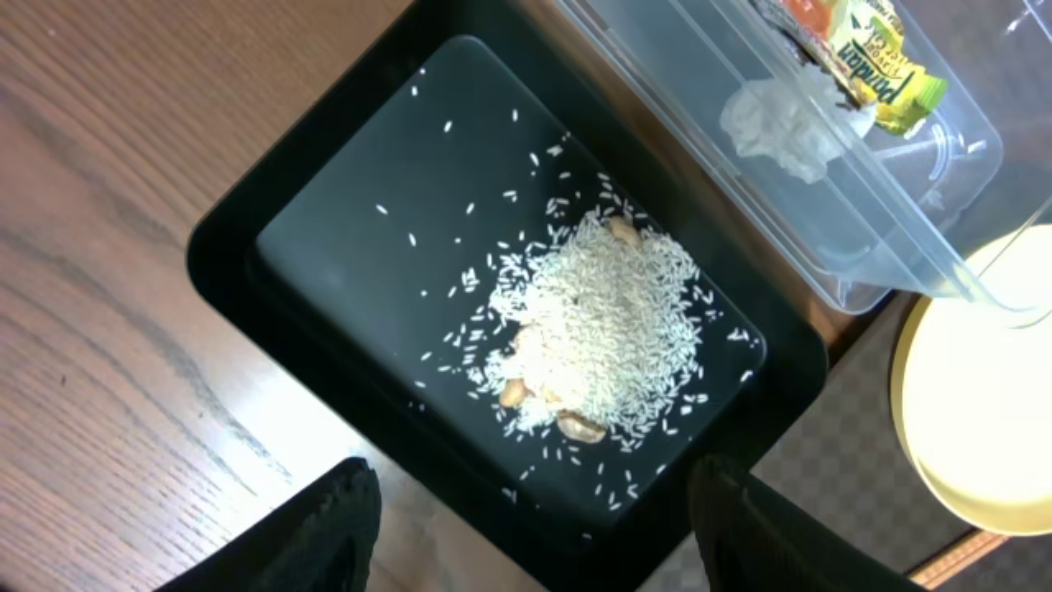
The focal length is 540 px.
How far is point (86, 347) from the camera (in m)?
0.26
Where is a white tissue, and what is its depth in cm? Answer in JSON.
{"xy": [776, 130], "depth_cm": 23.9}
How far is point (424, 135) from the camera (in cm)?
27.3
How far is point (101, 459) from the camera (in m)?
0.27
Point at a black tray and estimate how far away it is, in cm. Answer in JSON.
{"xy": [308, 268], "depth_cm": 27.2}
